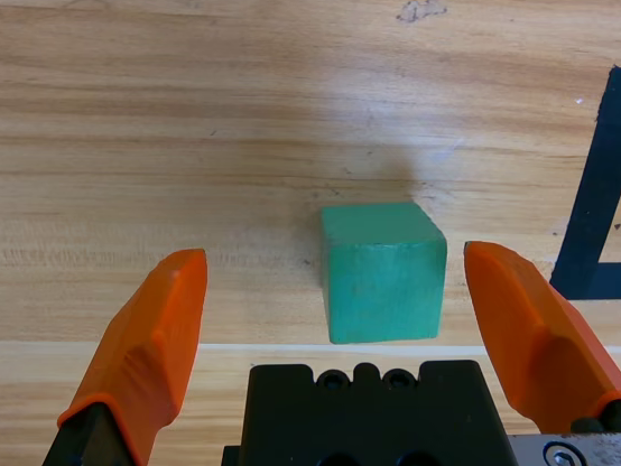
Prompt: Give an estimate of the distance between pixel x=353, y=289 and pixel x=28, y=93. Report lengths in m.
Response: 0.139 m

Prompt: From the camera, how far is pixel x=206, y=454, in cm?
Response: 23.5 cm

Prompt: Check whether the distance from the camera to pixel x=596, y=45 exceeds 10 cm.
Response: yes

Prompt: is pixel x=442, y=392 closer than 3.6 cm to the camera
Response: no

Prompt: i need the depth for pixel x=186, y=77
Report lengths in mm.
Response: 162 mm

